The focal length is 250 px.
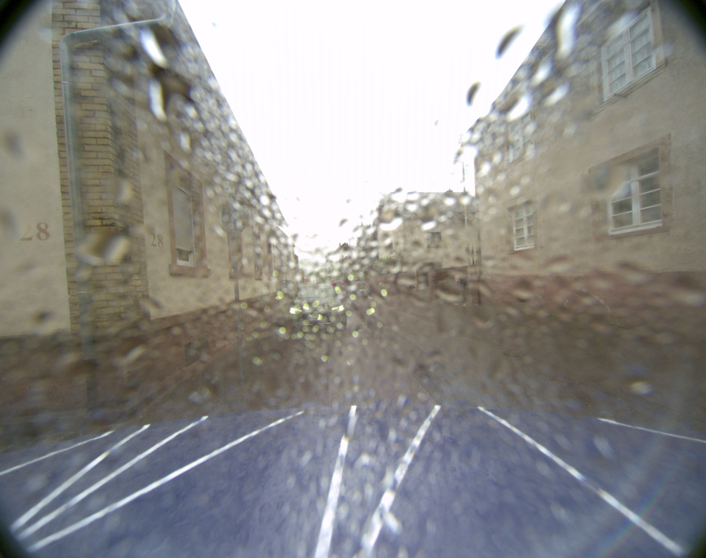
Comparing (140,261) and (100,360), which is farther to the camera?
(140,261)

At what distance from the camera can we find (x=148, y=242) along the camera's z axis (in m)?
3.67

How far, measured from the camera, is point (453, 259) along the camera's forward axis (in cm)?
2135

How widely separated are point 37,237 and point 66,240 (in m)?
0.47

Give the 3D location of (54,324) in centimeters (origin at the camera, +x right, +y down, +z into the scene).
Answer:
(-340, 48, 281)

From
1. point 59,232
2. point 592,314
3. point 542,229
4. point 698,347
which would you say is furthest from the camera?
point 542,229

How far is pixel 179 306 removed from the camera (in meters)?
4.36

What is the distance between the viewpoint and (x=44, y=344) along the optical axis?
2.79m

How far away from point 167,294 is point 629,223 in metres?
9.53

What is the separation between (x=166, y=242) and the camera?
410 centimetres

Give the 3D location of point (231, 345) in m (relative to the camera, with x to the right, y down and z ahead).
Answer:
(-1.79, 0.93, 3.63)

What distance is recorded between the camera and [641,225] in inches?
199

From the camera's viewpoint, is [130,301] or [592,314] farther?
[592,314]

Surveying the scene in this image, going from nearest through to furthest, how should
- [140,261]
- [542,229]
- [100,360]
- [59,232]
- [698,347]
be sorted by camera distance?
1. [59,232]
2. [100,360]
3. [140,261]
4. [698,347]
5. [542,229]

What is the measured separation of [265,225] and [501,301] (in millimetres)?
10971

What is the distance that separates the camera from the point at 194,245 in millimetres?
5130

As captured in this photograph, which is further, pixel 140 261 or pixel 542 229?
pixel 542 229

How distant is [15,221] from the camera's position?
9.13ft

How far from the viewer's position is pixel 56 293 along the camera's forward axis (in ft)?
9.23

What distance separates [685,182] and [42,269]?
948 centimetres

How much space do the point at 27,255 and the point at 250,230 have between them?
687cm

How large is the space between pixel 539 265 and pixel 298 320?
7.27 m

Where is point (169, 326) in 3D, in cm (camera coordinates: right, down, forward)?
(-295, 71, 396)
